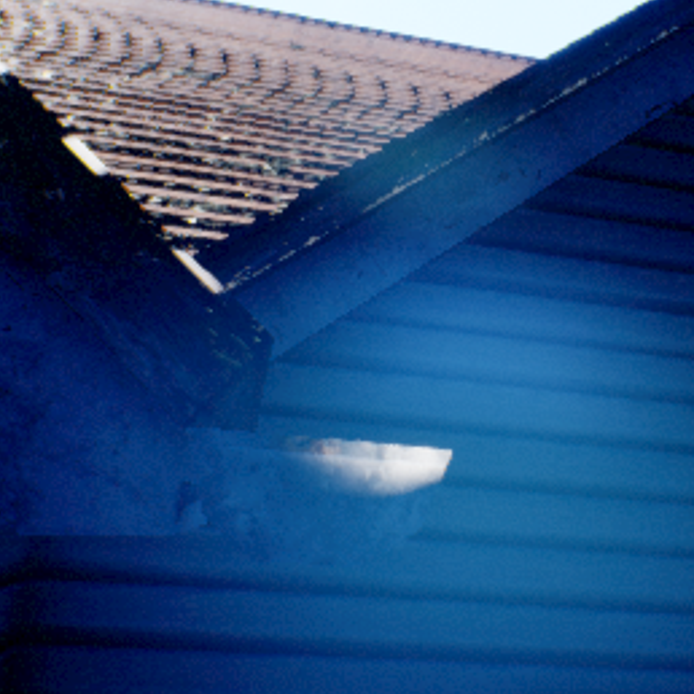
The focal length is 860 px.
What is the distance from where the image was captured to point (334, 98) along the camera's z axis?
564cm

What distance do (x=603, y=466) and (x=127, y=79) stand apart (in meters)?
3.73

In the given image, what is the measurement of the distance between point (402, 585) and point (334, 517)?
6.13 feet

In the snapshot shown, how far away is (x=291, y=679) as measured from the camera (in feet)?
8.62

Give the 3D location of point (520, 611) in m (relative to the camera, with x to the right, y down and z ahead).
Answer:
(0.55, 0.80, 2.72)

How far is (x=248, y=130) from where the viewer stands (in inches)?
180

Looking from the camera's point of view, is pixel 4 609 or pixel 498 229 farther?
pixel 498 229

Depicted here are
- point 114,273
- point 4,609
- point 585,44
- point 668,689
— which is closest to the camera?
point 114,273

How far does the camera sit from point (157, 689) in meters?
2.59

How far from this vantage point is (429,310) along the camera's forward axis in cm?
287

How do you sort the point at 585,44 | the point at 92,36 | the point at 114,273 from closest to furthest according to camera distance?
1. the point at 114,273
2. the point at 585,44
3. the point at 92,36

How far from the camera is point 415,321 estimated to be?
2857 millimetres

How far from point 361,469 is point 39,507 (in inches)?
14.7

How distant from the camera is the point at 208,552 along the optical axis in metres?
2.66

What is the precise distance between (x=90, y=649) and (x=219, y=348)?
6.13 feet

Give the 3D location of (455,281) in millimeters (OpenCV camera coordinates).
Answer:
(378, -233, 2896)

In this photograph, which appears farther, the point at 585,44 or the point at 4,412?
the point at 585,44

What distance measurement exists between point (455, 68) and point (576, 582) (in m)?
5.82

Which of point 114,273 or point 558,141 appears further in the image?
point 558,141

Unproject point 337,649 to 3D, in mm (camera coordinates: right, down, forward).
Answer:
(-10, 860, 2651)

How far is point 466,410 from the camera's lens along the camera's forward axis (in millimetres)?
2814

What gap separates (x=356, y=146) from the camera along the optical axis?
4658 millimetres

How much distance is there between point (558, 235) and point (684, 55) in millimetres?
748
